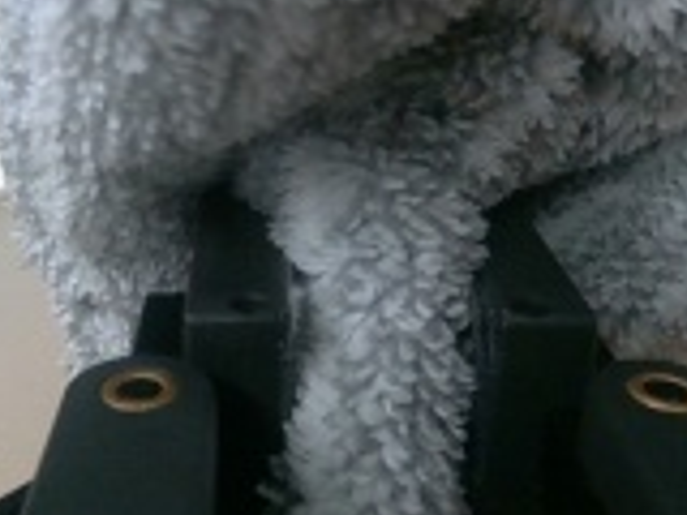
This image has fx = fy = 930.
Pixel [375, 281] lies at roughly 81 millimetres from the camera.
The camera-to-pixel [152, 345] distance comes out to 87 millimetres.
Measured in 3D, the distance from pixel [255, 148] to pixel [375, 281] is 17 millimetres.
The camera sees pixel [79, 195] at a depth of 83 millimetres.
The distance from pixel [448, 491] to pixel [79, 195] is 41 millimetres.
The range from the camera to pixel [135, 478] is 64 millimetres.
